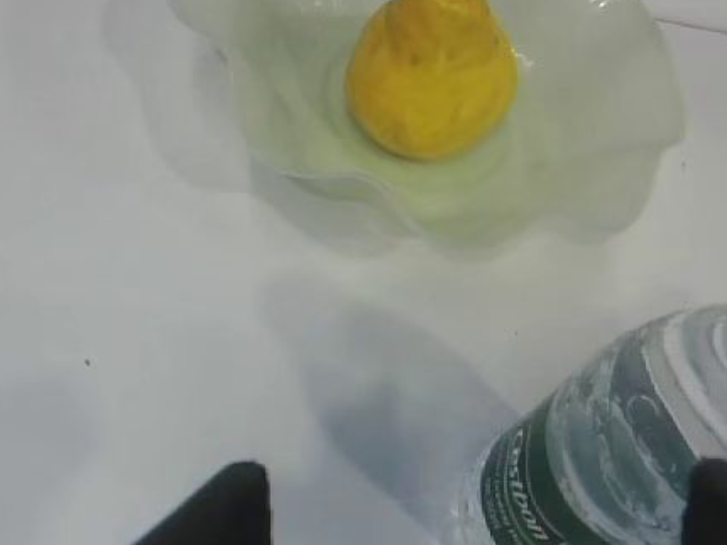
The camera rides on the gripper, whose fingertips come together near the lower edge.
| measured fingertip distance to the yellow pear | 24.4 cm |
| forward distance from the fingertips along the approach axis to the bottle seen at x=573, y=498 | 9.6 cm |
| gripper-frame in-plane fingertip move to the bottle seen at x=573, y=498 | right 2.8 cm and down 6.1 cm |
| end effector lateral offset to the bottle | right 2.8 cm |
